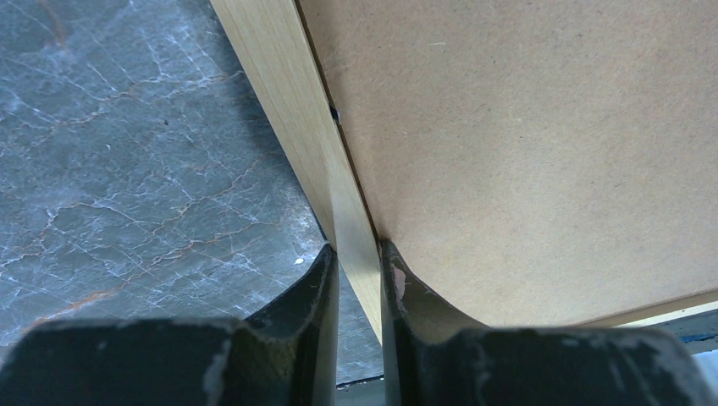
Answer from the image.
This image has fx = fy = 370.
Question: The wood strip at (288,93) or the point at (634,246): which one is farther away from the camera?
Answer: point at (634,246)

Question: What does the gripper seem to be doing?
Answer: It seems to be gripping the wooden edge of a flat brown panel, perhaps to move or lift it.

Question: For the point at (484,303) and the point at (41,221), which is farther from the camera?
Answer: point at (484,303)

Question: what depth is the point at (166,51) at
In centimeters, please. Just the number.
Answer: 9.0

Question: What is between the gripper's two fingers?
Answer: A pale wooden edge strip

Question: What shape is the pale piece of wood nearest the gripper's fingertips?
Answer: Long, straight and narrow

